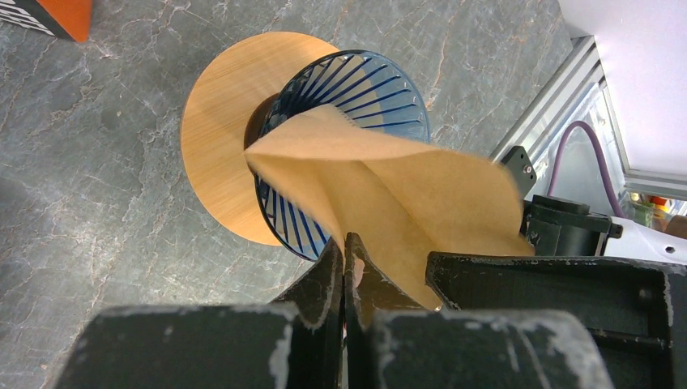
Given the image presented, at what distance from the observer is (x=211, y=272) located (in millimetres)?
297

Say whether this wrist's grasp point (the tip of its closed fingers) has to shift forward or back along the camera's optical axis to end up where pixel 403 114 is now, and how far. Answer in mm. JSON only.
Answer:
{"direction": "forward", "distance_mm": 25}

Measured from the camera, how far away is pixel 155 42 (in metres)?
0.245

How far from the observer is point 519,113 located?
0.456m

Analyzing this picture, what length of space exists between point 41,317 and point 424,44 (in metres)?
0.397

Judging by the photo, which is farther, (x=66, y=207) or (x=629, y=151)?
(x=629, y=151)

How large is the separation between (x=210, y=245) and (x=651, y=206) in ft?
2.610

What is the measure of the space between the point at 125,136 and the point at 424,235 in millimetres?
220

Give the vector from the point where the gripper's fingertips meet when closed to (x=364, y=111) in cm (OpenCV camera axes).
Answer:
(1.0, -6.1, 2.9)

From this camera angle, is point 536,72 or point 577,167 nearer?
point 536,72

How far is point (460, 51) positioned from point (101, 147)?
1.155 ft

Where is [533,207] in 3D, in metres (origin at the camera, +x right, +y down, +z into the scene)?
(0.187, 0.012, 0.354)

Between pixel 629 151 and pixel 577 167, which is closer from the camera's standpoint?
pixel 577 167

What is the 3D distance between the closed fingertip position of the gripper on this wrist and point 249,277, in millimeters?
196

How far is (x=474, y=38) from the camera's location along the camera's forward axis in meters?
0.392

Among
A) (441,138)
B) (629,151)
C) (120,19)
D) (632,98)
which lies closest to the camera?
(120,19)

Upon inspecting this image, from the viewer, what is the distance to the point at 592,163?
1.870ft

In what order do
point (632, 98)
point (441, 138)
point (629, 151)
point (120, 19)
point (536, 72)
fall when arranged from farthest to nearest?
point (629, 151) → point (632, 98) → point (536, 72) → point (441, 138) → point (120, 19)

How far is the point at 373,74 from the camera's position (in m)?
0.159

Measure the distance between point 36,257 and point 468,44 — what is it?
1.422 ft

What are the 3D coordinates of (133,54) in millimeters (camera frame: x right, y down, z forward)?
(-149, -97, 240)

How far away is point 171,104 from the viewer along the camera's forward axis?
257 millimetres

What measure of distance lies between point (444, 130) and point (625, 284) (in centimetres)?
30.1

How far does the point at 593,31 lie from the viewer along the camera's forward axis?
492mm

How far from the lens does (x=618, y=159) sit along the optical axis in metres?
0.612

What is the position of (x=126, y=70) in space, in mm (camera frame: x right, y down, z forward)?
(-154, -86, 240)

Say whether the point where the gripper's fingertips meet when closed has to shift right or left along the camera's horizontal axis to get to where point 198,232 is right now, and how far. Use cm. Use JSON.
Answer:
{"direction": "left", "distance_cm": 12.2}
